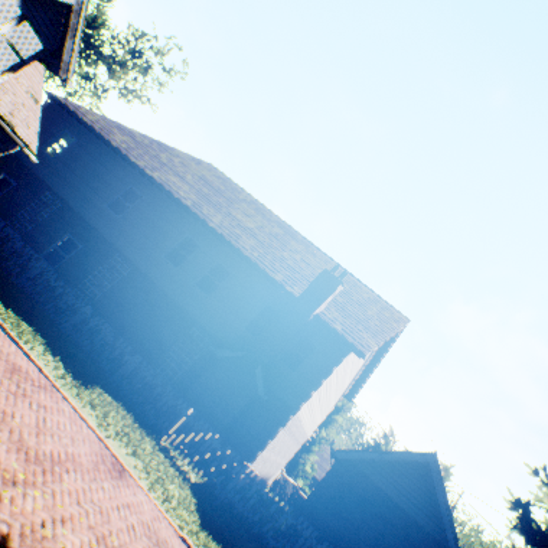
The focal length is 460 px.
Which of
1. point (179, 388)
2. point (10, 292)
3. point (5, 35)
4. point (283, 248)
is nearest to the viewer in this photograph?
point (5, 35)

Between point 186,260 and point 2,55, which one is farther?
point 186,260

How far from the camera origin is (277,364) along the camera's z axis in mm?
18822

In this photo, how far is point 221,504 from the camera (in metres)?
14.5

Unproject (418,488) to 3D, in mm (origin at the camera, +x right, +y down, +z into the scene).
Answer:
(5371, 7923, 16182)

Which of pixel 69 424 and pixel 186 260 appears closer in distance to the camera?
pixel 69 424

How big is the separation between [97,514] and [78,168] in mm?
19631

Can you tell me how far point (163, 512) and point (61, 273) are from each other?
14187 mm

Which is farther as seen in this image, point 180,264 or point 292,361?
point 180,264

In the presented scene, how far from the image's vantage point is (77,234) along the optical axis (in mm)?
22489

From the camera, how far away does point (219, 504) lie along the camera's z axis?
47.6 feet

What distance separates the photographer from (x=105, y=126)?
85.0ft

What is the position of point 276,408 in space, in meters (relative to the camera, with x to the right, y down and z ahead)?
(0.18, 5.30, 18.08)

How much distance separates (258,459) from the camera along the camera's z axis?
17.9m

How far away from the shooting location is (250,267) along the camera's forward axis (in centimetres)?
2081

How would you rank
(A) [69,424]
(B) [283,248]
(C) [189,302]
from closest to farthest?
1. (A) [69,424]
2. (C) [189,302]
3. (B) [283,248]

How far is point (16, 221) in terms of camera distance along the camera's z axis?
23089mm

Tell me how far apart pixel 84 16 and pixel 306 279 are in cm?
1288

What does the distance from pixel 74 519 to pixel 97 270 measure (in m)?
15.7

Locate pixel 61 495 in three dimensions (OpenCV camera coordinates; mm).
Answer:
(-3106, 3330, 7397)

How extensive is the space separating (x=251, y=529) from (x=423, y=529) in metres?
6.22

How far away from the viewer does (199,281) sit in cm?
2125

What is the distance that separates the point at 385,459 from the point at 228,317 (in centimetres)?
850
